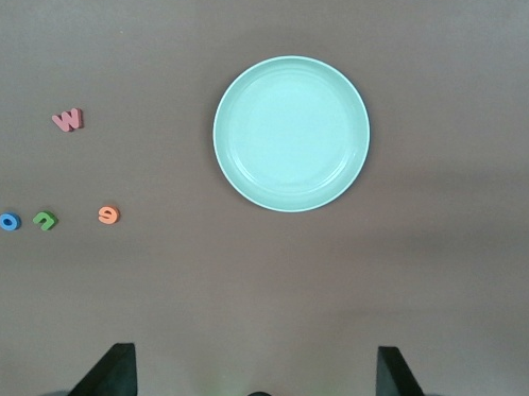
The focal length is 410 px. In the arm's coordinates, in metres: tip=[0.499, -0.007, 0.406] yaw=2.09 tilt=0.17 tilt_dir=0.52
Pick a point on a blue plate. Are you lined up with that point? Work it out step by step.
Blue plate: at (290, 122)
Going straight down, the gripper lands at: (275, 164)
Offset right in the picture ≈ 0.020 m
Offset up in the picture ≈ 0.055 m
Picture right, in the arm's axes = (cos(yaw), sin(yaw)) = (cos(2.09), sin(2.09)) = (-0.496, 0.868)
Picture up, in the arm's axes = (-sin(yaw), cos(yaw)) = (-0.868, -0.496)
Move = offset right × picture right + offset up × picture up = 0.020 × (-0.496, 0.868) + 0.055 × (-0.868, -0.496) = (-0.058, -0.010) m
Target = tip + move = (0.499, -0.007) + (-0.058, -0.010) = (0.441, -0.017) m
Length of the move = √((-0.058)² + (-0.010)²) = 0.059 m
Lined up (within 0.02 m)? 0.059 ≥ 0.02, so no
